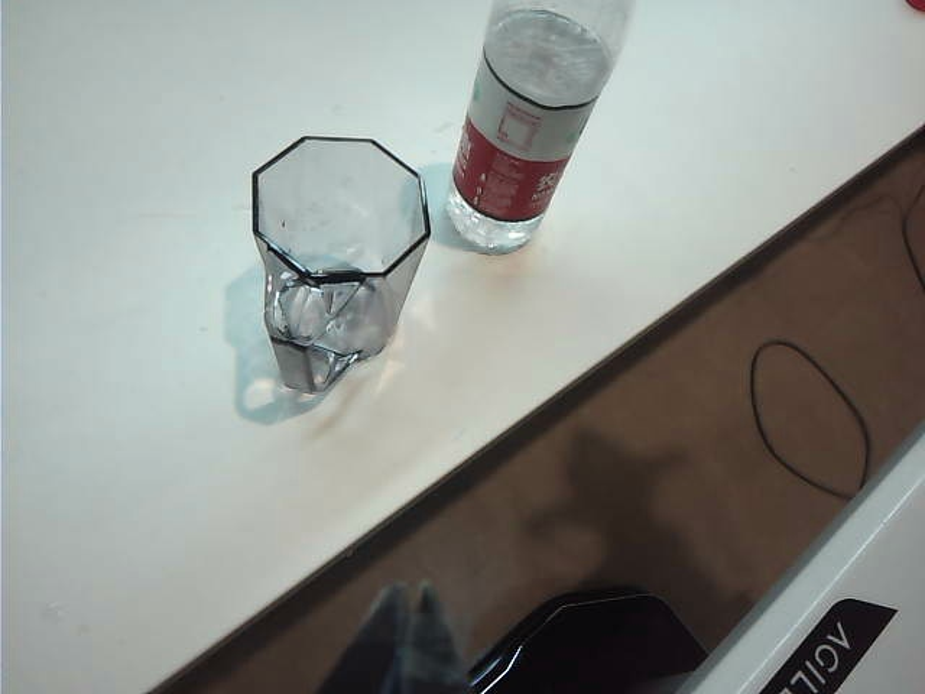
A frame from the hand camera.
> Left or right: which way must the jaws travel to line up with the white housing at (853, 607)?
Right
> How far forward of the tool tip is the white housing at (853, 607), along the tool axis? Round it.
15 cm
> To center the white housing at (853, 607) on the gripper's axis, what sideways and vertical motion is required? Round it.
Right: 19 cm; down: 18 cm
